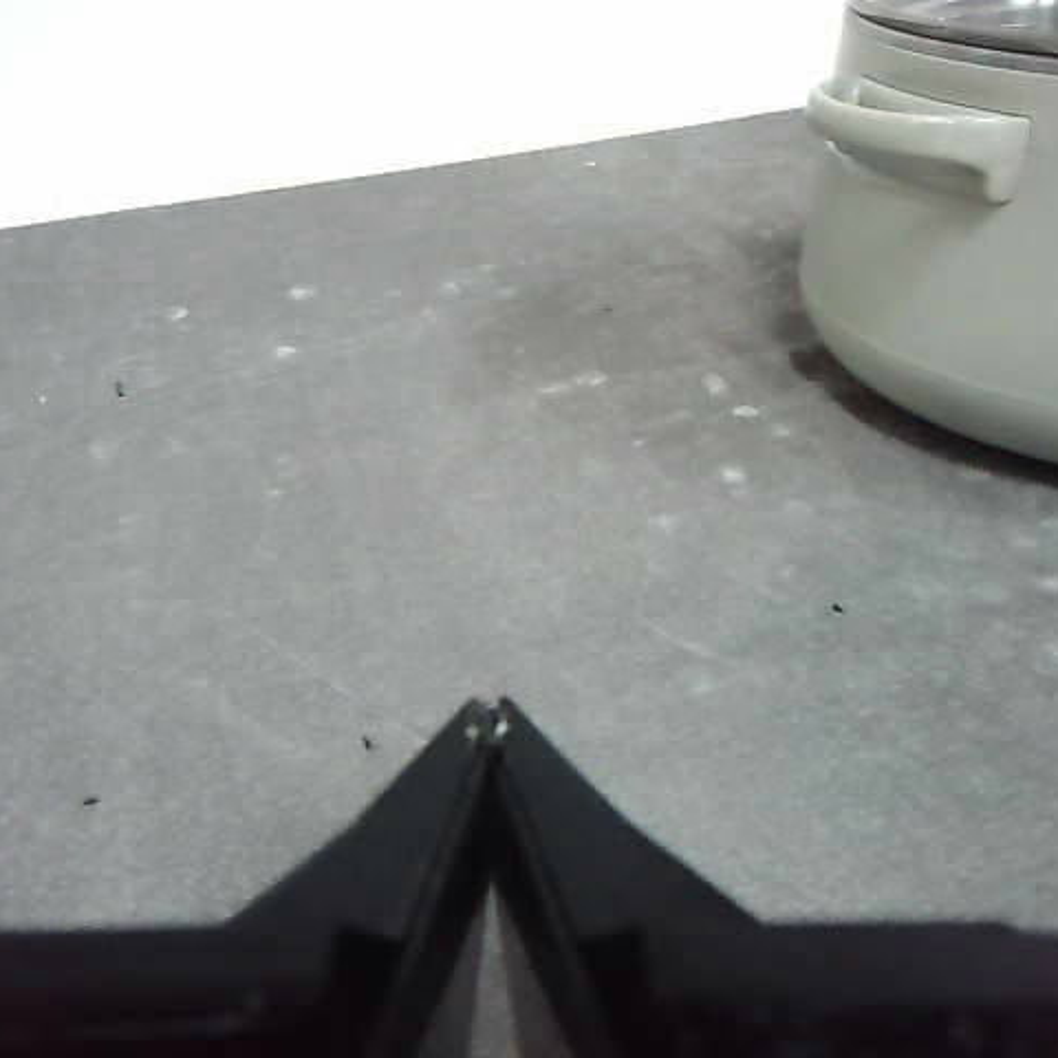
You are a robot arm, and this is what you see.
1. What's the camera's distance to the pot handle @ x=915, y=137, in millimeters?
Close to 291 millimeters.
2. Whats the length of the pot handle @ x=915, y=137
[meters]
0.064 meters, roughly.
